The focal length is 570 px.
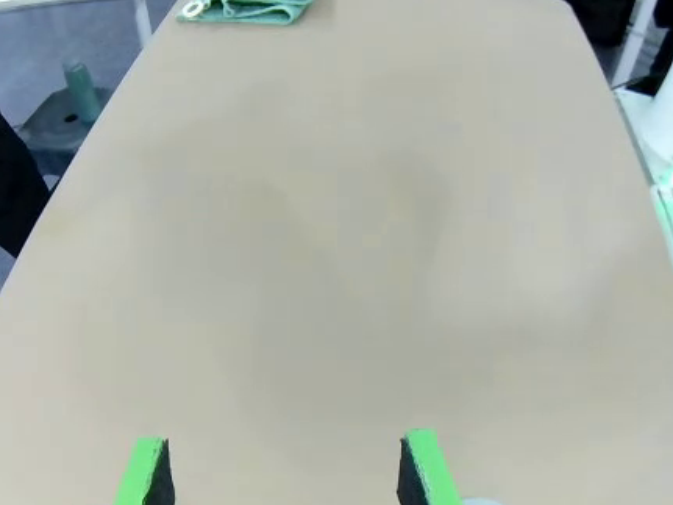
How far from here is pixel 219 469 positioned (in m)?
0.34

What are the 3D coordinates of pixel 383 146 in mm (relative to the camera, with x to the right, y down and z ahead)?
(47, -105, 552)

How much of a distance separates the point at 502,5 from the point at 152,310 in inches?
26.88

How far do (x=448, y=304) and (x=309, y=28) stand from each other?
44.0 cm

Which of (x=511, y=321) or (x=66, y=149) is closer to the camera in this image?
(x=511, y=321)

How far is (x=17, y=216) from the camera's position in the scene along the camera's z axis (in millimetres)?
925

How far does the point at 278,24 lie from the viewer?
70.9 cm

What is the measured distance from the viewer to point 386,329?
41.9 centimetres

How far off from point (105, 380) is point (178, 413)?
6.4cm

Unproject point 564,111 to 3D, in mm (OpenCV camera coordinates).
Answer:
(266, -166, 613)

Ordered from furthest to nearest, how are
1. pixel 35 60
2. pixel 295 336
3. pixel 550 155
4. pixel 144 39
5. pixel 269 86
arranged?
1. pixel 35 60
2. pixel 144 39
3. pixel 269 86
4. pixel 550 155
5. pixel 295 336

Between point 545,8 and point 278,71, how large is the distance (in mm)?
459

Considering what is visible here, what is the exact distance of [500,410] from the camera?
38.0cm

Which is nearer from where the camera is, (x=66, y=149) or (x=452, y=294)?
(x=452, y=294)

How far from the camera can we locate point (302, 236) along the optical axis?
1.551ft

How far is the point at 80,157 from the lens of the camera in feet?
1.76

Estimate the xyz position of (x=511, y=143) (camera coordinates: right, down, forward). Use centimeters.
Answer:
(18.3, -11.5, 56.7)

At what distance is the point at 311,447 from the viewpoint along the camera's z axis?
35.7 centimetres

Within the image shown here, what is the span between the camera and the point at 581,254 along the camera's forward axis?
0.48m

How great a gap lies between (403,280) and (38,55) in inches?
102.05

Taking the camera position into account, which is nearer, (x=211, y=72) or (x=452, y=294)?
(x=452, y=294)

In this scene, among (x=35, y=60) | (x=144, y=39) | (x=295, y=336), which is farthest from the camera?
(x=35, y=60)

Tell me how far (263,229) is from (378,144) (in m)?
0.15
